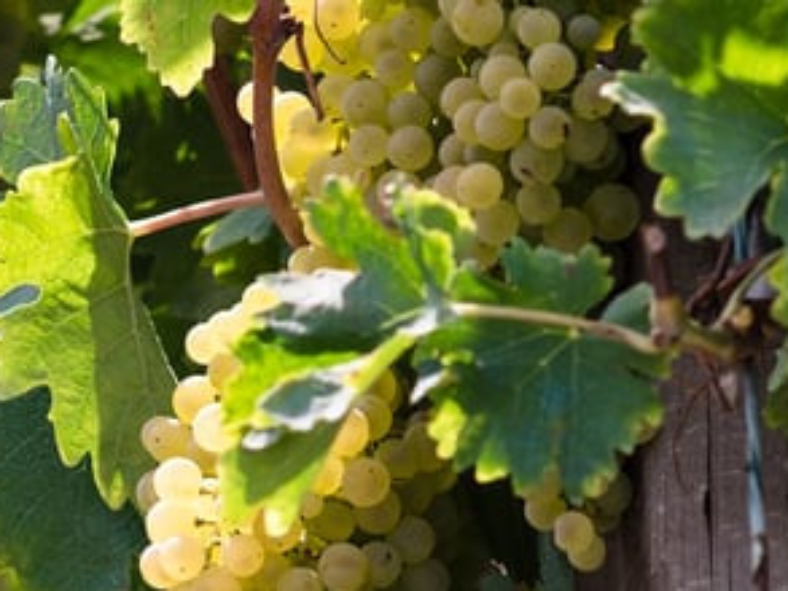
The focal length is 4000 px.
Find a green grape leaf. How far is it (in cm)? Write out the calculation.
Pixel: (73, 296)
Opposite edges: (41, 81), (106, 501)
Apparent span = sqrt((106 - 41)^2 + (501 - 81)^2) = 425 px
Actual span: about 11.2 cm
Distance = focal length * actual span / apparent span = 4000 * 11.2 / 425 = 105.4 cm
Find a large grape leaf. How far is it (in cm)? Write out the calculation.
Pixel: (455, 342)
Opposite edges: (235, 347), (665, 358)
Apparent span = sqrt((665 - 235)^2 + (358 - 347)^2) = 430 px
Actual span: about 10.2 cm
Distance = focal length * actual span / apparent span = 4000 * 10.2 / 430 = 94.9 cm
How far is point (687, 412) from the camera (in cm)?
98.9
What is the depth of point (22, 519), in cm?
109.6
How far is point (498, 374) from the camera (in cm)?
94.8
